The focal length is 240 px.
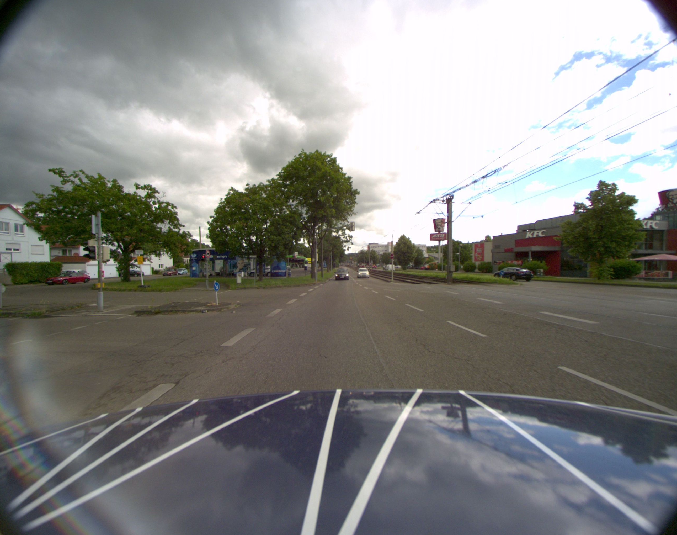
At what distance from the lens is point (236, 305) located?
38.9 ft

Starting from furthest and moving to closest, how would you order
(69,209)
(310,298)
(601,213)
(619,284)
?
(601,213) > (619,284) > (69,209) > (310,298)

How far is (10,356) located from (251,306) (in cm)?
687

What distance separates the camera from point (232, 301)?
13264mm

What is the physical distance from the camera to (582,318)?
694 cm

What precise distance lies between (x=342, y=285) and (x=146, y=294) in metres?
14.9

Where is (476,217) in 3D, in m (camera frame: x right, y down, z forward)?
(11.80, -4.30, 20.44)

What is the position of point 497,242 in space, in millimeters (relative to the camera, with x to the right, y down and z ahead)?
(33149, -5195, 49970)

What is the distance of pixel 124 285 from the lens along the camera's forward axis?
21.7m

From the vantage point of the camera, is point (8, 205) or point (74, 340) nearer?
point (74, 340)

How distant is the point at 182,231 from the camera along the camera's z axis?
1087 inches

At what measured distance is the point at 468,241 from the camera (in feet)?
218

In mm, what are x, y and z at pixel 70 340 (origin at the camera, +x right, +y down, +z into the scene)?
(-7158, 1952, 6361)

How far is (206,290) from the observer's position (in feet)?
61.7

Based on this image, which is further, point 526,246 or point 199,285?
point 526,246

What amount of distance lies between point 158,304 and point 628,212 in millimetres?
37895

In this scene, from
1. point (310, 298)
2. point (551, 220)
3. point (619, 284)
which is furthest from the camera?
point (551, 220)

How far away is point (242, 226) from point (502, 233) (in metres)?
54.4

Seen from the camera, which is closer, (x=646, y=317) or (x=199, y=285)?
(x=646, y=317)

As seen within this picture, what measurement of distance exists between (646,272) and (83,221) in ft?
189

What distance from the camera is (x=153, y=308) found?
11.5m

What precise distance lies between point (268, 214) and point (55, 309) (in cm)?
1317

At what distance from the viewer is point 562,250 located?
124 ft
